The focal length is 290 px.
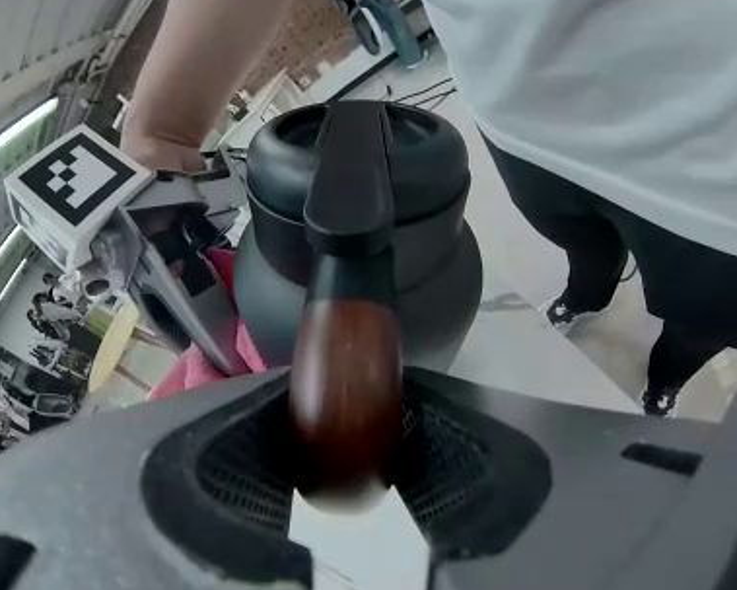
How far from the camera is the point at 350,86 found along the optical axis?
3051mm

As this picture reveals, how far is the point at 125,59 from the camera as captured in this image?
2270mm

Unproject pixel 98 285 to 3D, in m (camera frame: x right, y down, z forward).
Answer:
(-0.182, 0.003, 0.155)

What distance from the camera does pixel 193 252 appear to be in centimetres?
16.3

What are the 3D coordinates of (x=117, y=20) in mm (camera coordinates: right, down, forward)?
(-3243, -3350, 1876)

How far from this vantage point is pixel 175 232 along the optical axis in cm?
16.4

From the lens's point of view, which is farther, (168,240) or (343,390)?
(168,240)

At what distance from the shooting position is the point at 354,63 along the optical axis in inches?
110.79

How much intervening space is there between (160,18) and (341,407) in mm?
4487

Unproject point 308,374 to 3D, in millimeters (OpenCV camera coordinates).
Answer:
(-15, 21, 75)

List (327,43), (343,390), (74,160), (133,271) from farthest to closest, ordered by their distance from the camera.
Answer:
(327,43)
(133,271)
(74,160)
(343,390)

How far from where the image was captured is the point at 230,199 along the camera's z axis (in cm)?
20.7

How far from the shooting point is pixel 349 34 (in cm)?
253.7

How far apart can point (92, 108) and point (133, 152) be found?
498.2cm

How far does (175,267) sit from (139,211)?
0.04 m

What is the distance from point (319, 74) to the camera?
9.426 ft

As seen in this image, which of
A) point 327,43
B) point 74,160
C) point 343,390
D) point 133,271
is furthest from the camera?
point 327,43

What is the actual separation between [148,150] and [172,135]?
0.03 metres

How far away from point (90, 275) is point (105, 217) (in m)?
0.06

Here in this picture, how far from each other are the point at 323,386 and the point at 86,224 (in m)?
0.15

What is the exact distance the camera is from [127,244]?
0.450 feet

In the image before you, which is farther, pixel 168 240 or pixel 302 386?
pixel 168 240
